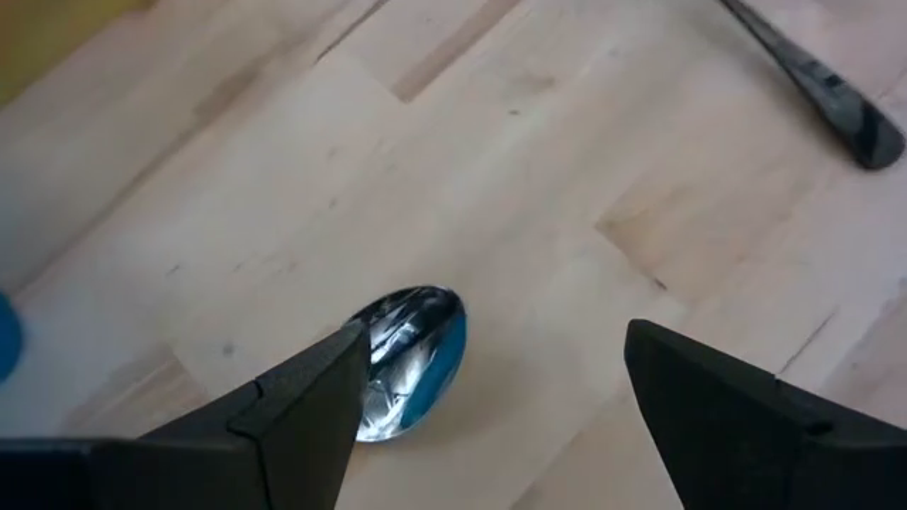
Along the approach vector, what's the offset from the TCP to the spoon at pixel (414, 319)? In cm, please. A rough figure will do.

3

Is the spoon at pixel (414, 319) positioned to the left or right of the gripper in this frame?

left

